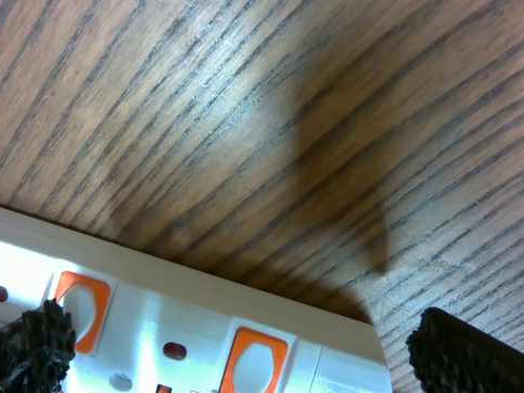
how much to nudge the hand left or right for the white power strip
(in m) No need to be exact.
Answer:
Left: 0.02 meters.
